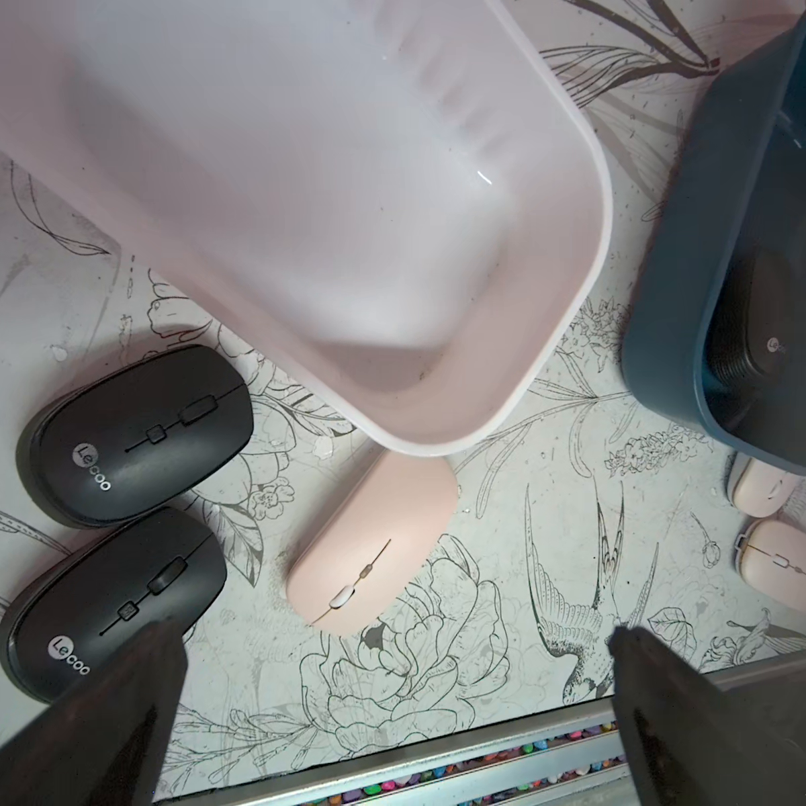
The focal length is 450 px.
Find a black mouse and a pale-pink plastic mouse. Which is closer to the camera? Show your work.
Black mouse: at (148, 575), depth ≈ 20.7 cm
Pale-pink plastic mouse: at (784, 561), depth ≈ 35.6 cm
Comparison: 20.7 < 35.6
Answer: black mouse
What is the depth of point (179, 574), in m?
0.213
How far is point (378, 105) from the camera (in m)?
0.234
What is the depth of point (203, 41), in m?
0.206
